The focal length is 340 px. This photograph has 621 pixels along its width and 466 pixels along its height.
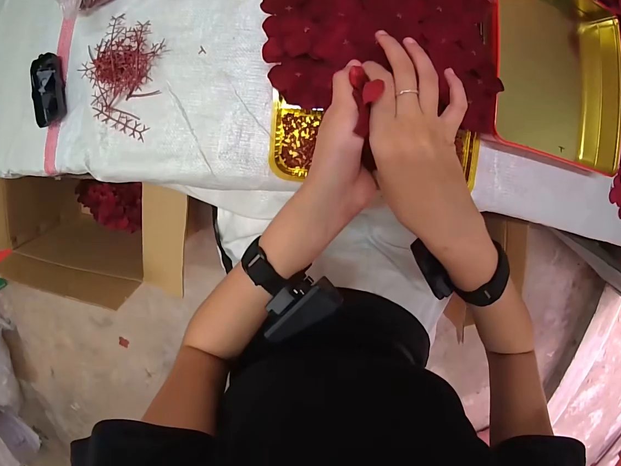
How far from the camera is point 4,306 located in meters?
1.134

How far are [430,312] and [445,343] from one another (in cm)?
85.9

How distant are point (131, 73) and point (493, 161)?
0.475m

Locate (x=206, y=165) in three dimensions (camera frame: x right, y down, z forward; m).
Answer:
(-0.124, -0.082, 0.388)

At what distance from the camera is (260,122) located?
1.252 feet

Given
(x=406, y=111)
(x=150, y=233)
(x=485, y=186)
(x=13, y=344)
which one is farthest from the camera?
(x=13, y=344)

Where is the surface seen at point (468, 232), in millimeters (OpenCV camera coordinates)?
(121, -2, 240)

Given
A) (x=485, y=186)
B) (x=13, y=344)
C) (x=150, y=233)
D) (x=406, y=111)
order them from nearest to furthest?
1. (x=406, y=111)
2. (x=485, y=186)
3. (x=150, y=233)
4. (x=13, y=344)

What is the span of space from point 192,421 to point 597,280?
5.159 feet

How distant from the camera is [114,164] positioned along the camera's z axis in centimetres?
38.5

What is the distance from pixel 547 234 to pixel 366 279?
1.018 m

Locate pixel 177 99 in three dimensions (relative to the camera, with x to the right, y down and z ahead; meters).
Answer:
(-0.161, -0.166, 0.370)

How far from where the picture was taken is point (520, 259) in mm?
689

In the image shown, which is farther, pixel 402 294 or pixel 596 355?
pixel 596 355

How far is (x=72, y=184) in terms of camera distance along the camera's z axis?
36.21 inches

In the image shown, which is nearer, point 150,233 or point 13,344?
point 150,233

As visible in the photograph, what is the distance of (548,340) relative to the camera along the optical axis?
3.933 ft

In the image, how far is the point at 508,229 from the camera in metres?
0.708

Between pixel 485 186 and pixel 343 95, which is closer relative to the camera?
pixel 343 95

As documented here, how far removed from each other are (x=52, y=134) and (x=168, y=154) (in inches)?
8.21

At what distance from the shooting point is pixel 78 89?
1.189 ft

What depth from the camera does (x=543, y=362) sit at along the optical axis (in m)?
1.248

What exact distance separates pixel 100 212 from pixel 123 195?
92 mm
